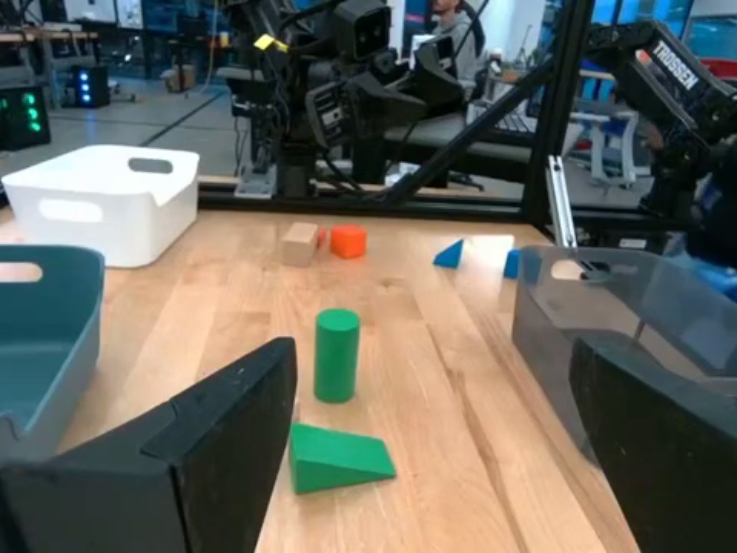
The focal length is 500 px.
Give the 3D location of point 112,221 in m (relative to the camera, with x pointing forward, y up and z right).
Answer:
(0.472, 0.051, -0.239)

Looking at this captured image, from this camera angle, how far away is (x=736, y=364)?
13.79 inches

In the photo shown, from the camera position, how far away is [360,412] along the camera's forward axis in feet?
1.109

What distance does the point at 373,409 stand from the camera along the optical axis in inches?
13.48

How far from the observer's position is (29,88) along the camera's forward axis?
3.573m

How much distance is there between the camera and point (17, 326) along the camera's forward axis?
1.185ft

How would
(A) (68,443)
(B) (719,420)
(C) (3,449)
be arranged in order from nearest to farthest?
1. (B) (719,420)
2. (C) (3,449)
3. (A) (68,443)

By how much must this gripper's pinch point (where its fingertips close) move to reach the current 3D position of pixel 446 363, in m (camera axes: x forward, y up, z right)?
(0.292, -0.050, 0.049)

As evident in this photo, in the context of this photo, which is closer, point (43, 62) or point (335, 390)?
point (335, 390)

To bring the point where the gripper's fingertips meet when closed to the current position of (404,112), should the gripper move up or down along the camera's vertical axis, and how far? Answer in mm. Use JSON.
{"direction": "up", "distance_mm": 172}

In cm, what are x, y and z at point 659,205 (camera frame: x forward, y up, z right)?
(78.4, 11.5, 47.0)

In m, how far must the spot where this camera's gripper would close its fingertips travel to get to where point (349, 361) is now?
0.229

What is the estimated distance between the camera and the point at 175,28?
4.657 metres

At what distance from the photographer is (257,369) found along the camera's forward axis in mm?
88

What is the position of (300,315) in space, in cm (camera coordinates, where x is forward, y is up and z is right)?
(44.9, -3.5, -6.1)

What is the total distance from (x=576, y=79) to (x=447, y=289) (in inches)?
14.81

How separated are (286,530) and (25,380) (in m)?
0.216

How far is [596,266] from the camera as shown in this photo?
45.0cm

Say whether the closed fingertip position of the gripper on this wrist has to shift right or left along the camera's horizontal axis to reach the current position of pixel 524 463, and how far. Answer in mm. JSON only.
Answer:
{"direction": "right", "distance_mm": 84}

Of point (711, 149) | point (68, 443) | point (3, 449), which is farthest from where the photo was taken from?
point (711, 149)

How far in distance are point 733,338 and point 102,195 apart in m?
0.535

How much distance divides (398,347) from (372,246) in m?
0.225

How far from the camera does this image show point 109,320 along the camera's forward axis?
0.419 meters

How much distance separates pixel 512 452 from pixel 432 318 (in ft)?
0.565

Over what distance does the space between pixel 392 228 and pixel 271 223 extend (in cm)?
16.2

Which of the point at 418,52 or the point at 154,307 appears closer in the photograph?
the point at 154,307
